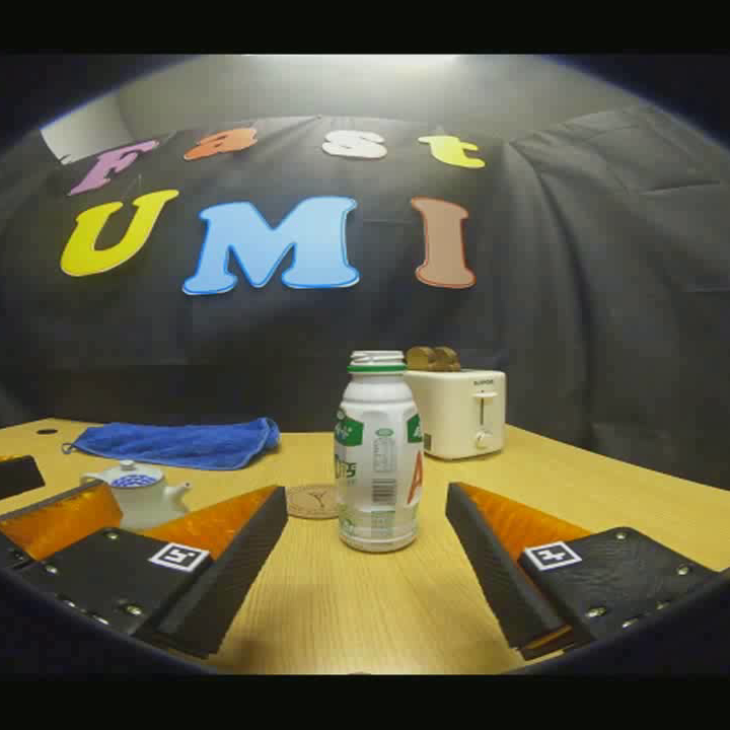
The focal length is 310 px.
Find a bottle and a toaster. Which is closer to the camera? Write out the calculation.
Bottle: at (380, 429), depth ~ 21.1 cm
Toaster: at (456, 396), depth ~ 44.1 cm
Depths: 21.1 < 44.1
Answer: bottle
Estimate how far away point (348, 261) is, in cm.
58.7
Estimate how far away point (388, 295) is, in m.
0.61
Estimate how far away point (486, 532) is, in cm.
9.2
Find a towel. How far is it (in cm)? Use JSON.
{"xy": [196, 447], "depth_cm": 44.0}
